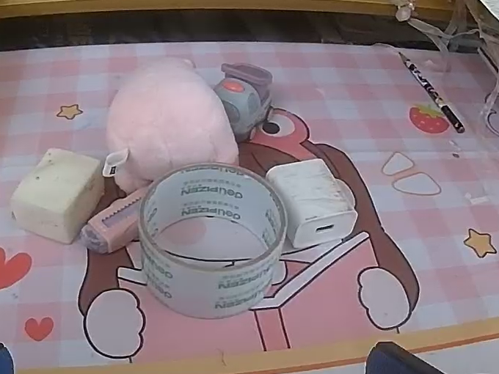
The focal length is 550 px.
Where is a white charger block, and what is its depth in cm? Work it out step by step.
Pixel: (312, 202)
Endpoints: (300, 161), (329, 243)
Size in pixels = √((329 - 300)² + (243 - 161)²) = 87 px
Physical size ≈ 5.7 cm
Distance = focal length × physical size / size in pixels = 550 × 5.7 / 87 = 36.0 cm
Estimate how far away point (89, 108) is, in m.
0.433
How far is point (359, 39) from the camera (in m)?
0.617
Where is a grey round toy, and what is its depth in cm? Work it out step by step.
Pixel: (246, 100)
Endpoints: (243, 63), (243, 140)
Size in pixels = 140 - 63 = 77 px
Physical size ≈ 5.9 cm
Distance = focal length × physical size / size in pixels = 550 × 5.9 / 77 = 42.1 cm
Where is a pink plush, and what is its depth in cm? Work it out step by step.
Pixel: (169, 129)
Endpoints: (105, 136), (223, 105)
Size in pixels = √((223 - 105)² + (136 - 105)²) = 122 px
Physical size ≈ 7.5 cm
Distance = focal length × physical size / size in pixels = 550 × 7.5 / 122 = 33.8 cm
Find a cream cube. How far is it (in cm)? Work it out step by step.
Pixel: (56, 204)
Endpoints: (31, 233), (87, 155)
Size in pixels = √((87 - 31)² + (233 - 155)²) = 96 px
Physical size ≈ 6.0 cm
Distance = focal length × physical size / size in pixels = 550 × 6.0 / 96 = 34.4 cm
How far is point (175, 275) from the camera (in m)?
0.283
